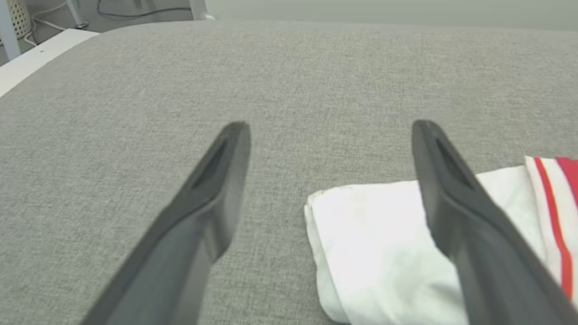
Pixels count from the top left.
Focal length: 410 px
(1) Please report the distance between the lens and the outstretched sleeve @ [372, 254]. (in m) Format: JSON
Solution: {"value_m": 0.177}
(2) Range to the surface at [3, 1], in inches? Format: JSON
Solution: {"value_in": 36.0}
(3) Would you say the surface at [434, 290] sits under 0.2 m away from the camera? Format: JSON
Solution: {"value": true}
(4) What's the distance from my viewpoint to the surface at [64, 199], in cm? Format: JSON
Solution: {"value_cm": 24.5}
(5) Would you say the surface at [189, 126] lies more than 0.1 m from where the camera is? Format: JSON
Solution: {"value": true}
